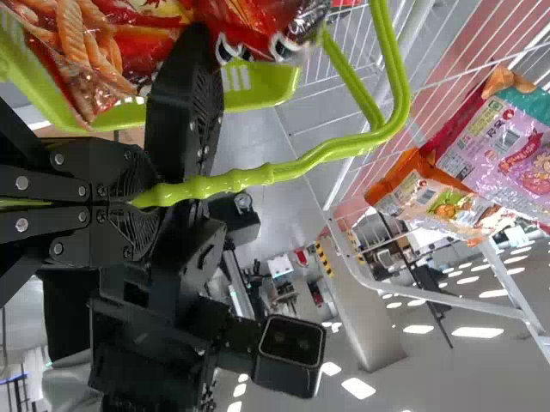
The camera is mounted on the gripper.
Quick one: depth of pixel (155,142)? Use a full sentence.
Pixel (155,142) has a depth from the camera of 17.6 cm.
What's farther from the viewpoint: pixel (237,221) or pixel (277,350)? Use a full sentence.
Of pixel (237,221) and pixel (277,350), the more remote from the camera is pixel (237,221).
What's the depth of pixel (188,357) in this frame? Use a full sentence.
Pixel (188,357) has a depth from the camera of 26.0 cm.
Need depth of pixel (523,77) from the camera. Use a full sentence.
Pixel (523,77) has a depth from the camera of 36.8 cm.
Please compare pixel (425,199) and pixel (247,363) and say which is nearer to the camera. Use a full sentence.
Weighing pixel (425,199) against pixel (247,363) for camera distance, the nearer is pixel (247,363).
If I drew a straight line from pixel (237,221) to pixel (247,363), how long would it be? Use a full sentence.
A string stretched from pixel (237,221) to pixel (247,363) would measure 241.7 cm.
